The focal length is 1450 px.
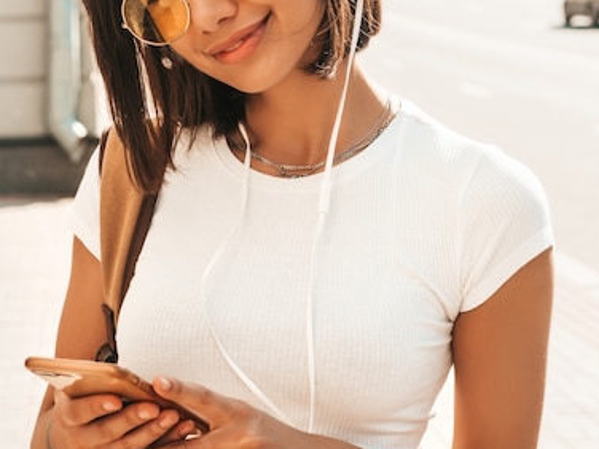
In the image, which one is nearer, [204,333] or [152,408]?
[152,408]

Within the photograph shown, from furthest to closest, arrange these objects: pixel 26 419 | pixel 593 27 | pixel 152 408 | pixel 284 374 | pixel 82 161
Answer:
pixel 593 27, pixel 82 161, pixel 26 419, pixel 284 374, pixel 152 408

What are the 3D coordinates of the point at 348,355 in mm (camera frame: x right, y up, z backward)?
(67, -182, -2018)

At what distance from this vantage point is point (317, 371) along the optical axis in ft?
6.65

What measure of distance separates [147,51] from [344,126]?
0.34 meters

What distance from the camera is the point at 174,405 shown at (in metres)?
1.74

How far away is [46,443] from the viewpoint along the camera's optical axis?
84.6 inches

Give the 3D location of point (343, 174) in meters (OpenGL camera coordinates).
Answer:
(0.06, 0.07, -2.13)

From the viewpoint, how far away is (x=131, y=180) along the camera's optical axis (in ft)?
7.31

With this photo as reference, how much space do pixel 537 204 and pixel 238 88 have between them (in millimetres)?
476

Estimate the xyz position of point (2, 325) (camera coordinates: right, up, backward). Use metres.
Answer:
(-1.53, -0.52, -7.53)

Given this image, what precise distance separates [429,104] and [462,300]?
17.1 m

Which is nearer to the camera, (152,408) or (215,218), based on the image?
(152,408)

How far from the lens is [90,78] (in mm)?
11625

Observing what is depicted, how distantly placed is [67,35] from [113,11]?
31.0 ft

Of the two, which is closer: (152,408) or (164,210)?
(152,408)

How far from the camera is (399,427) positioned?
81.7 inches

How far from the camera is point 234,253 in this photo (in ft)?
7.01

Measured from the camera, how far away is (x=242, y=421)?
68.0 inches

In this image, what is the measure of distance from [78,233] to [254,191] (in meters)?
0.30

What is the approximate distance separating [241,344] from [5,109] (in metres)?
10.1

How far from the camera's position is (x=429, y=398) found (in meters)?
2.10

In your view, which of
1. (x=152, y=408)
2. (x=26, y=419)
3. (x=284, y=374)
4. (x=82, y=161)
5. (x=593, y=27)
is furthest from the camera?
(x=593, y=27)
